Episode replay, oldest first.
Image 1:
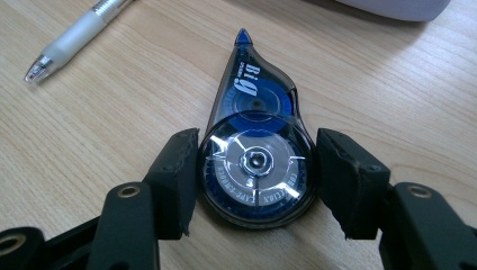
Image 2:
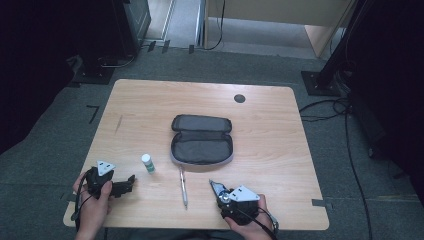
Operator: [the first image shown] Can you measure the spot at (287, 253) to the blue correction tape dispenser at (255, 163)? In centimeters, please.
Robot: 4.0 cm
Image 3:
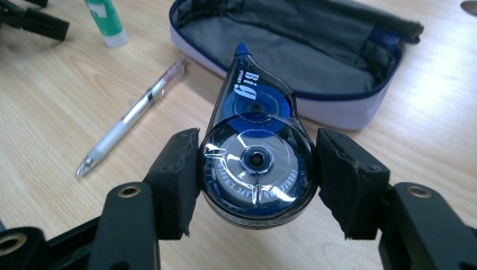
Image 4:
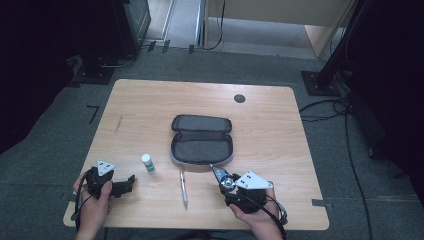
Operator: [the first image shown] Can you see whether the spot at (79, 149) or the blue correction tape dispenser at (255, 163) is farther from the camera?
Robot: The spot at (79, 149)
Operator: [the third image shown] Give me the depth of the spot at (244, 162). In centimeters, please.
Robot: 8.8 cm
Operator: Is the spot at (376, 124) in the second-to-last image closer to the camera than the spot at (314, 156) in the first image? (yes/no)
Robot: No
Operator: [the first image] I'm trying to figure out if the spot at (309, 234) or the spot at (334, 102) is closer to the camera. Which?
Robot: The spot at (309, 234)
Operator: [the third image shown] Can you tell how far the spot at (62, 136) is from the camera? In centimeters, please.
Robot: 21.2 cm
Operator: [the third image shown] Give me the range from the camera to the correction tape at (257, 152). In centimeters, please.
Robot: 8.9 cm
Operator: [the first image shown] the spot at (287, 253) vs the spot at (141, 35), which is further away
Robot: The spot at (141, 35)
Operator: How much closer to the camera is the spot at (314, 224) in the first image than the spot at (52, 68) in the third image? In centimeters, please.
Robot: 16.3 cm
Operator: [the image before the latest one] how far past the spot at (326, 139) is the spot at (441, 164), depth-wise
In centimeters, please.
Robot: 10.2 cm
